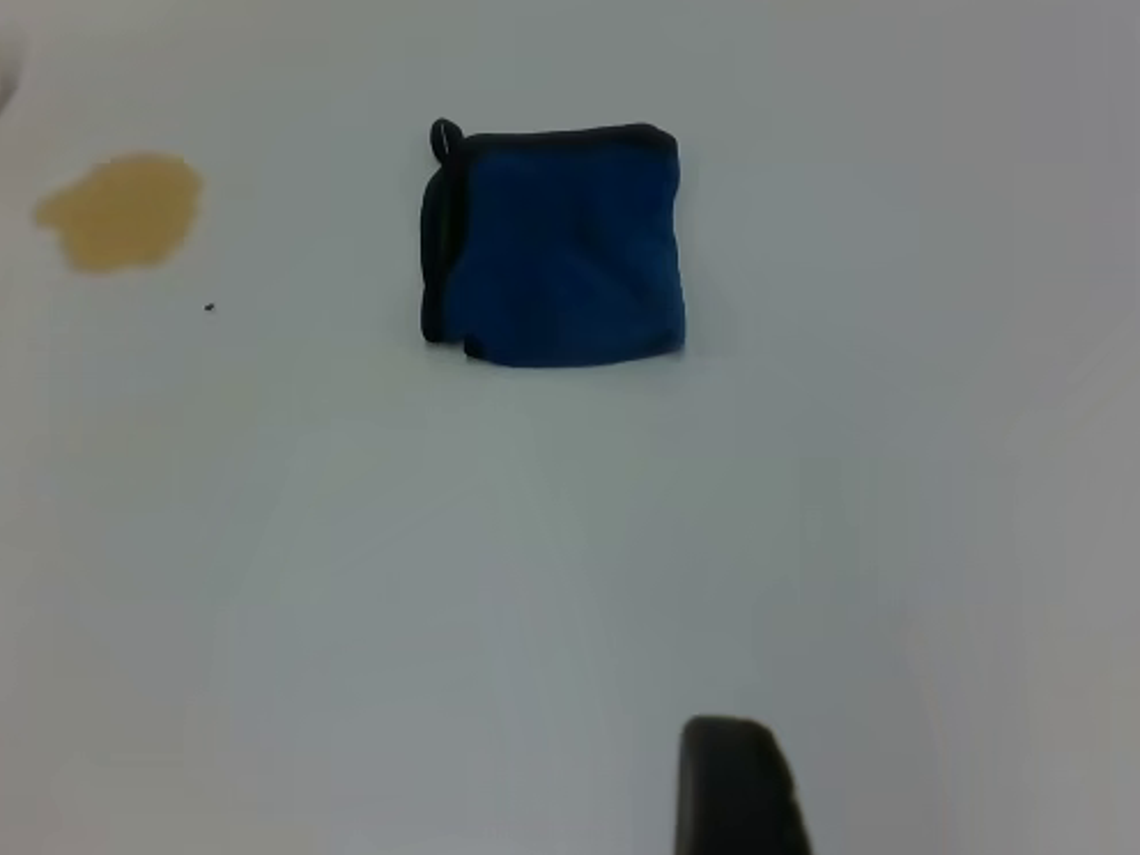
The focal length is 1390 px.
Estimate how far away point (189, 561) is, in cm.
54.4
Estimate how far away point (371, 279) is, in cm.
61.0
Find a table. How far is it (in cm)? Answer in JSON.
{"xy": [433, 605], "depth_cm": 52.7}
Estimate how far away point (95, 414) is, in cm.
58.3
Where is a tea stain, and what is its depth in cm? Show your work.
Location: (120, 210)
Edges: (66, 252), (195, 173)
Size in the image = sqrt((195 - 66)^2 + (252 - 173)^2) = 151 px
Real size ≈ 6.9 cm
Depth = focal length * real size / size in the image = 1390 * 6.9 / 151 = 63.5 cm
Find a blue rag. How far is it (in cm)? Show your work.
Location: (552, 244)
Edges: (421, 243), (676, 243)
Size in the image = 676 - 421 = 255 px
Real size ≈ 10.9 cm
Depth = focal length * real size / size in the image = 1390 * 10.9 / 255 = 59.4 cm
